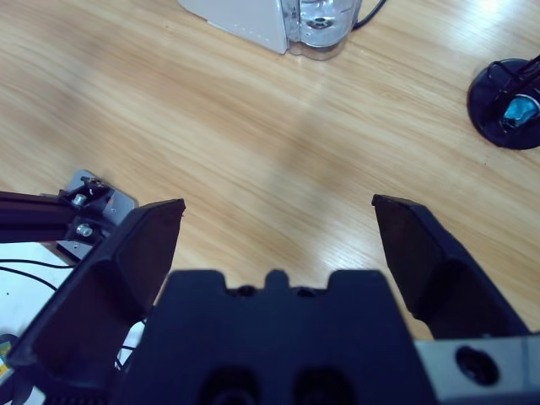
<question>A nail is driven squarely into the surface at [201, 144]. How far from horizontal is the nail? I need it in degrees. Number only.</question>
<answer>90</answer>
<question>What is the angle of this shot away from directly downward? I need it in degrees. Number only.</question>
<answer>11</answer>
